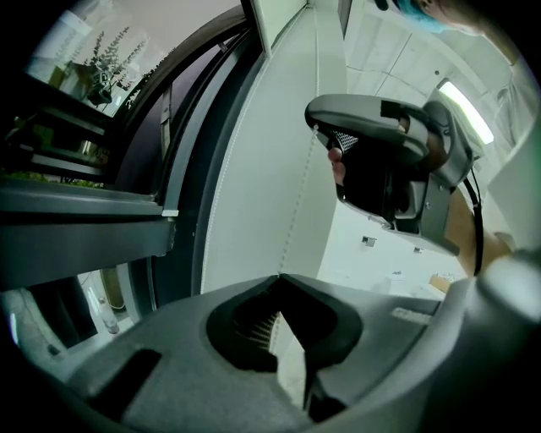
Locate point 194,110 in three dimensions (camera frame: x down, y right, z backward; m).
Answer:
(-0.178, -0.132, -0.157)

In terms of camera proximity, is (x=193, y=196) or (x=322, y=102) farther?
(x=193, y=196)

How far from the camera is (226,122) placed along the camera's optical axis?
0.659ft

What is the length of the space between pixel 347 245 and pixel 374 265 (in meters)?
0.59

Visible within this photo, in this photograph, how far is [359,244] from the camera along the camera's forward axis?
5.439 feet

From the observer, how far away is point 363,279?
1614mm

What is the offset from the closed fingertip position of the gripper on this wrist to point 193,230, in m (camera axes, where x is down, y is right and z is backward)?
(-0.028, -0.153, -0.097)

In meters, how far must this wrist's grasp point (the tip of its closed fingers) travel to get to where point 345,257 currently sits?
1.98

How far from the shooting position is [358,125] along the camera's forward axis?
81 millimetres

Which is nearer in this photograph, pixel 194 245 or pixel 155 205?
pixel 155 205

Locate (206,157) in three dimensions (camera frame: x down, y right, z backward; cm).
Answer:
(-10.6, -12.1, -20.3)

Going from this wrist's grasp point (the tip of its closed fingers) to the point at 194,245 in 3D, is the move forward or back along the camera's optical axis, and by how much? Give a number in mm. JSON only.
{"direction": "forward", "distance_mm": 96}

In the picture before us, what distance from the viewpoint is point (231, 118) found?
20.8 cm

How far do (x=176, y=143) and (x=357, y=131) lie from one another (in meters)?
0.25

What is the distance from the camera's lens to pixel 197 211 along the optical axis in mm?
204

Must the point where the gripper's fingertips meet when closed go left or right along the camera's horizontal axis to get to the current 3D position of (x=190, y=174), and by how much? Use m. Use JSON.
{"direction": "left", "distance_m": 0.163}

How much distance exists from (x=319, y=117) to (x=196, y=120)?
0.21 m

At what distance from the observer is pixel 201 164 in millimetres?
204

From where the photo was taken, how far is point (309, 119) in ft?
0.33

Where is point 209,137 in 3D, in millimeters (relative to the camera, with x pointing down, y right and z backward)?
(-147, -120, -200)

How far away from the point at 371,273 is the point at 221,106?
7.926 feet

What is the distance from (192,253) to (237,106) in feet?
1.01

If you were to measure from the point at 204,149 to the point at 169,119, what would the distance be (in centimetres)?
14.2

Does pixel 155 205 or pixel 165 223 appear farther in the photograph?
pixel 165 223

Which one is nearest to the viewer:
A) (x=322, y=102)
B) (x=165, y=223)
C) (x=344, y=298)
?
(x=344, y=298)

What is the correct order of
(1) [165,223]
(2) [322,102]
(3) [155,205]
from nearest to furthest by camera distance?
(2) [322,102] → (3) [155,205] → (1) [165,223]

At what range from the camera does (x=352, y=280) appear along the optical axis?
5.435 ft
